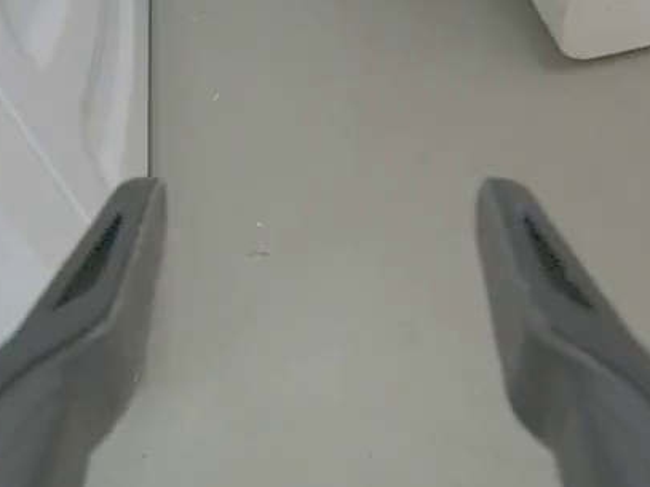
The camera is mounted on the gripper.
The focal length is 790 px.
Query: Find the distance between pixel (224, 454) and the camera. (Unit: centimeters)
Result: approximately 43.4 centimeters
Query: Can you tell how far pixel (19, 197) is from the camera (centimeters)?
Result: approximately 32.0 centimeters
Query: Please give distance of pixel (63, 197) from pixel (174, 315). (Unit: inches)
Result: approximately 5.6 inches
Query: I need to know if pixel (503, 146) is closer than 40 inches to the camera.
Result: yep
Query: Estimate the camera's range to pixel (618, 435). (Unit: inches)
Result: approximately 3.2 inches
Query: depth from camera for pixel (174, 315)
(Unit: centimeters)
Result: approximately 48.9 centimeters
